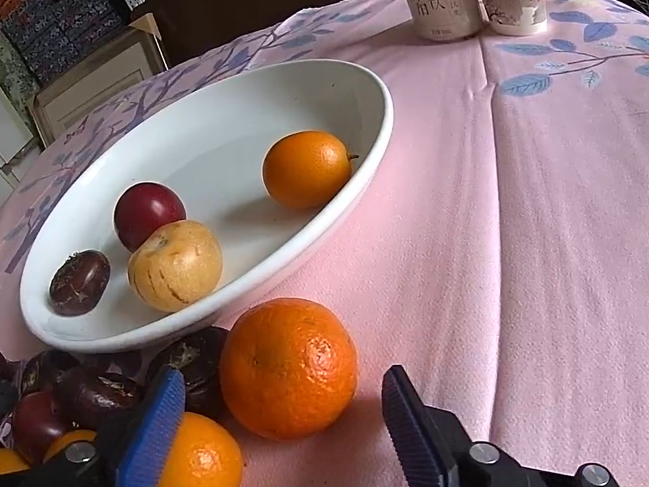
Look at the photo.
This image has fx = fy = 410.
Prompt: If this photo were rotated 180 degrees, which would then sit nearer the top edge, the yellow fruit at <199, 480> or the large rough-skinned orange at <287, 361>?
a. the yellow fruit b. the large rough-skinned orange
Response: a

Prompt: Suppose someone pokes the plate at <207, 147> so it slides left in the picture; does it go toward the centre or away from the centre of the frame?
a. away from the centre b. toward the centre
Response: a

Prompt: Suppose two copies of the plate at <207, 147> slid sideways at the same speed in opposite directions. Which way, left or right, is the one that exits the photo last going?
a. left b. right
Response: b

